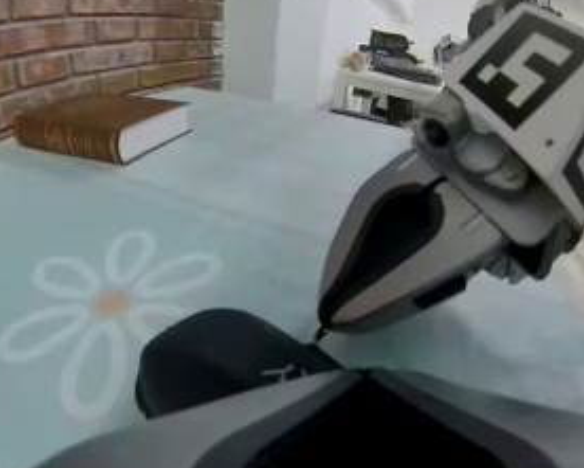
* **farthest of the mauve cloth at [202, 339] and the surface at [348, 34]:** No mauve cloth in view.
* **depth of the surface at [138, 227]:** 27.7cm.
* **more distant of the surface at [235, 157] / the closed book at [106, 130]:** The surface at [235, 157].
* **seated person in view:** No.
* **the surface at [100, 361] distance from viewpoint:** 17.0cm.
